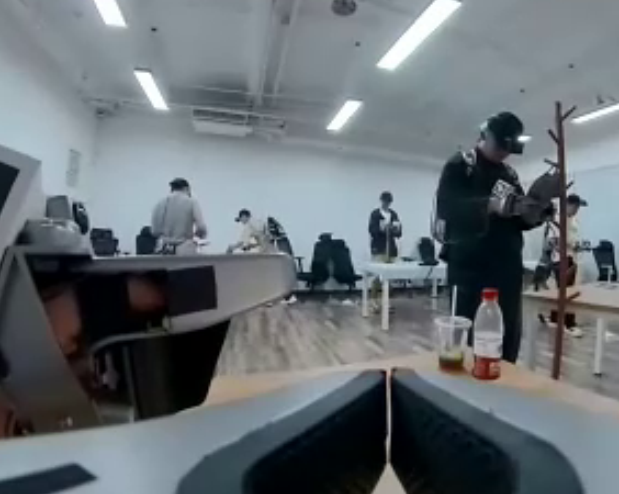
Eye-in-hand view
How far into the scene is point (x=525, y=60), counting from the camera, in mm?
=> Close to 3620 millimeters.
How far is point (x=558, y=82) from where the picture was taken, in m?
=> That's 3.96 meters.
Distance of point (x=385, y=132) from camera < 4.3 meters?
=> No
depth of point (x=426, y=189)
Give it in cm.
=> Approximately 618 centimeters.
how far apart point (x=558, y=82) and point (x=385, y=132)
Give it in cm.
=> ~326 centimeters
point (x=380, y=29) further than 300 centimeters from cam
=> Yes
